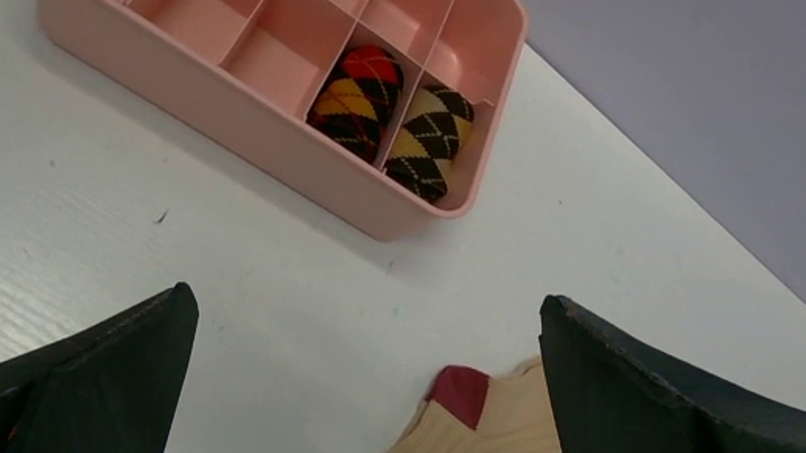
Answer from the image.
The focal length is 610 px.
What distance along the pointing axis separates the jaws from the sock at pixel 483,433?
3.4 inches
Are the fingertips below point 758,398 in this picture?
no
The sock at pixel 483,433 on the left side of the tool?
no
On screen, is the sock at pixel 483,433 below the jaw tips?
yes
